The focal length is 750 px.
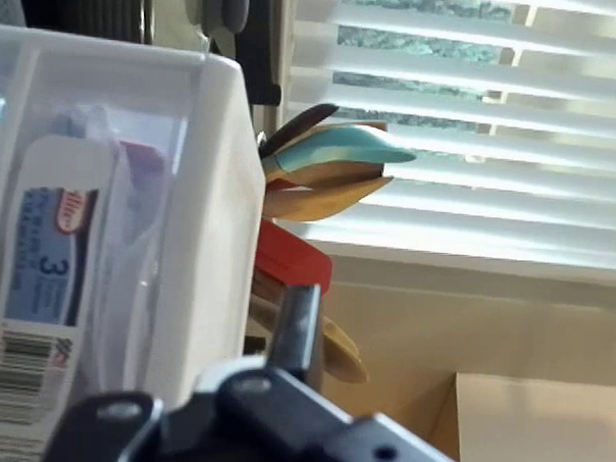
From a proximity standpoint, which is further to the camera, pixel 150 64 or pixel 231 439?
pixel 150 64

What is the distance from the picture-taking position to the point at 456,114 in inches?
49.51

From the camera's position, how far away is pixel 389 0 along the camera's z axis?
1.130 m

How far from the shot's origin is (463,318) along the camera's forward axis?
168.0 cm

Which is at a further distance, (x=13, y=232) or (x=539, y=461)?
(x=539, y=461)

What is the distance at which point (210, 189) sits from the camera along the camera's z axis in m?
0.251

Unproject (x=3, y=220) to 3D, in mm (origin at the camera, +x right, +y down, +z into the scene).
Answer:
(-94, -3, 246)

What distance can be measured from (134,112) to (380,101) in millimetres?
1023

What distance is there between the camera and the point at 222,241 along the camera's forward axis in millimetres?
261

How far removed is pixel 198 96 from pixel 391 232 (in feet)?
4.079

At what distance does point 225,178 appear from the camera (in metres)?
0.258

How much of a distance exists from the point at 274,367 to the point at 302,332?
0.58 inches

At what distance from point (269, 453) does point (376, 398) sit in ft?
6.330

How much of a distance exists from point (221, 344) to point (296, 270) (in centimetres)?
34.8

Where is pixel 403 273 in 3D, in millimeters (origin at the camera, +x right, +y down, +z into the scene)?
(207, 93, 1605)

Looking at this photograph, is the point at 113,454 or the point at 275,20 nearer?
the point at 113,454

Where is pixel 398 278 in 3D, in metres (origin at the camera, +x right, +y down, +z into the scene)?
(0.198, 0.105, 1.617)

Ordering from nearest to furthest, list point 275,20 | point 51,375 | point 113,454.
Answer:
point 113,454 → point 51,375 → point 275,20

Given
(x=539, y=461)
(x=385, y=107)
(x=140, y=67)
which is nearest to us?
(x=140, y=67)

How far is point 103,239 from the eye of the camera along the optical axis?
0.246 metres

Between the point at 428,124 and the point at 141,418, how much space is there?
1240 mm

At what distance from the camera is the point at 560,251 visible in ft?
4.823

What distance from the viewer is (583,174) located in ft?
4.366
